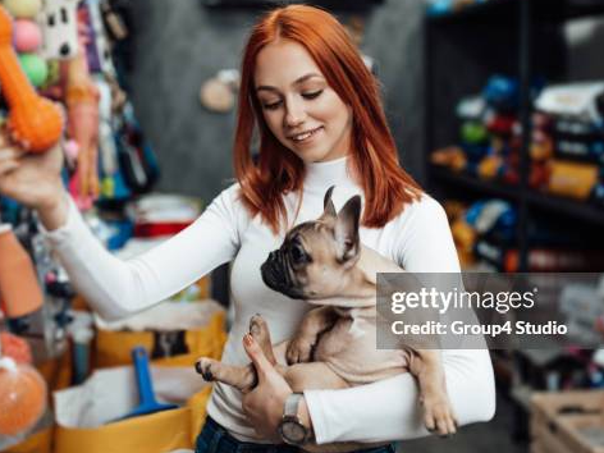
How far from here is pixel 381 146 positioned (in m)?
1.01

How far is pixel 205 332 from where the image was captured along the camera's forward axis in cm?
189

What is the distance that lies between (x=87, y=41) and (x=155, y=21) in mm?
2295

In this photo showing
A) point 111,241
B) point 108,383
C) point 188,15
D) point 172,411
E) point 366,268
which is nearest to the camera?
point 366,268

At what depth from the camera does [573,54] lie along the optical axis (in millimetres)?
4100

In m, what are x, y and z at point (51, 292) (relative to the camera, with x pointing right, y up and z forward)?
(-0.62, -0.16, 2.03)

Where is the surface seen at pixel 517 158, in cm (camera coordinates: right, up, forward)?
(98, 31, 370)

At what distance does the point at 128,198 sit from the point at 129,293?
108 inches

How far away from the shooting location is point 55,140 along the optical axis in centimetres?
91

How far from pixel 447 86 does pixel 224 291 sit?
2.40m

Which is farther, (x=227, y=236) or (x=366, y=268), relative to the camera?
(x=227, y=236)

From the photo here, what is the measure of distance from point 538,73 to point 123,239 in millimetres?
2214

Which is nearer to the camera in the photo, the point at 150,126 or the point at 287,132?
the point at 287,132

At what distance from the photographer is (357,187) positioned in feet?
3.32

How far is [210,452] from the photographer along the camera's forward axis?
3.64 ft

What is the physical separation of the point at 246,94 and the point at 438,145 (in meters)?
3.99

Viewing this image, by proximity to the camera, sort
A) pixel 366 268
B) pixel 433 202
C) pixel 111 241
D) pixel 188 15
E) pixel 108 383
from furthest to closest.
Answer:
pixel 188 15, pixel 111 241, pixel 108 383, pixel 433 202, pixel 366 268

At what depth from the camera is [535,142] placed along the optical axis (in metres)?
3.43

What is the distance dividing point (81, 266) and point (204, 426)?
0.35 metres

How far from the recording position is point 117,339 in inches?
79.2

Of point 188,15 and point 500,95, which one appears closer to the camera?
point 500,95

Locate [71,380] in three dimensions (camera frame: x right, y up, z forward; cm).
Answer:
(-63, -42, 222)

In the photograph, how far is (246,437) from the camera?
3.50ft
